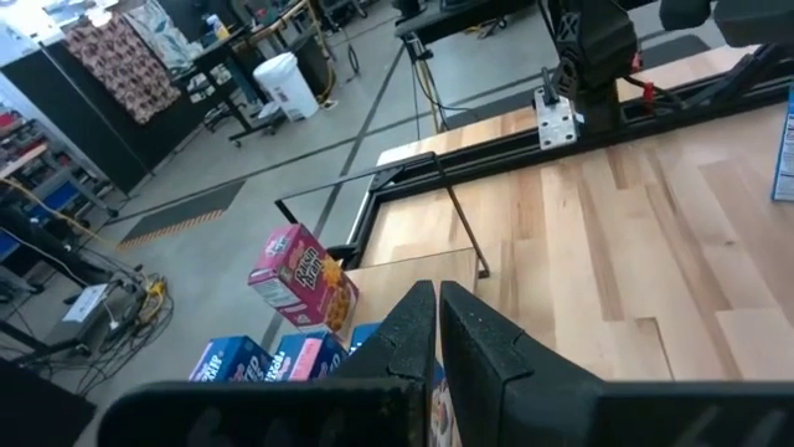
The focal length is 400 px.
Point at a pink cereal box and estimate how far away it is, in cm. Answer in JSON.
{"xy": [299, 279], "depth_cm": 40.3}
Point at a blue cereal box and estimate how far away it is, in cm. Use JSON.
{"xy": [236, 360], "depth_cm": 31.7}
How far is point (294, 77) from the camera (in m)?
4.04
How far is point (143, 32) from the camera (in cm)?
507.5
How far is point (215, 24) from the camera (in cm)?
383.2
